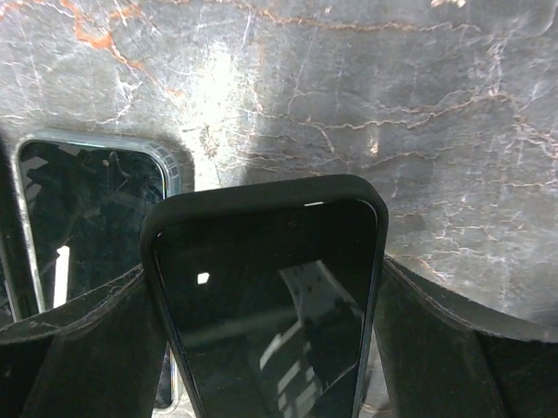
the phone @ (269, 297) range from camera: 0.116 m.
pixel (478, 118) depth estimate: 0.135 m.
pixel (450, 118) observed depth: 0.137 m.
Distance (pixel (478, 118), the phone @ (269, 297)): 0.102 m.
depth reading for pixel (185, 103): 0.148 m.
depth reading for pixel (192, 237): 0.099 m.
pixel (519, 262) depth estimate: 0.152 m.
